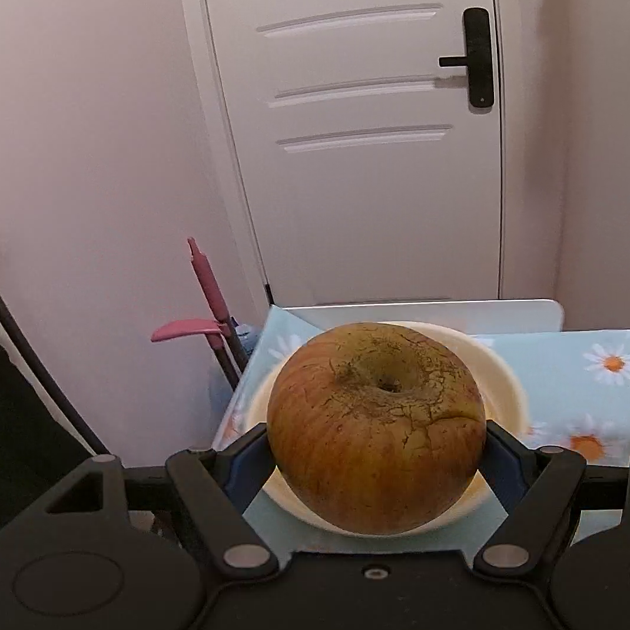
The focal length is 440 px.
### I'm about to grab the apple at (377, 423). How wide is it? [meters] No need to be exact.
About 0.06 meters, judging by the image.

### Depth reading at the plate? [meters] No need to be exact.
Looks like 0.31 meters.

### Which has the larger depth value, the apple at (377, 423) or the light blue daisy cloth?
The farther one is the light blue daisy cloth.

